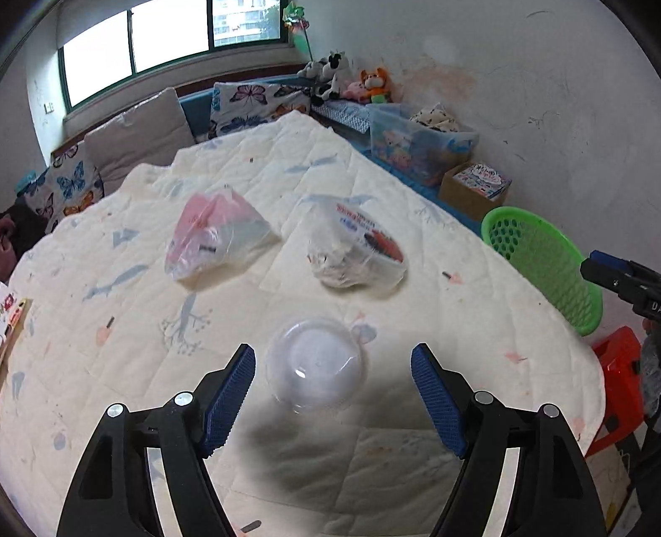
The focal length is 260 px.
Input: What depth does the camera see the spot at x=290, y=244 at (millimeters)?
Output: 248 millimeters.
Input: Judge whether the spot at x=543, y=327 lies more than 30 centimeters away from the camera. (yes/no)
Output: No.
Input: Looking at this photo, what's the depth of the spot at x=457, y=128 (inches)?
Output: 32.8 inches.
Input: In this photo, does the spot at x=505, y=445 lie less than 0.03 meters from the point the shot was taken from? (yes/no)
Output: No.
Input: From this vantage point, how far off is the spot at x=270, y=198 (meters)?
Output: 0.305 meters.
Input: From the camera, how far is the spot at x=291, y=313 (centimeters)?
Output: 19.5 centimeters.
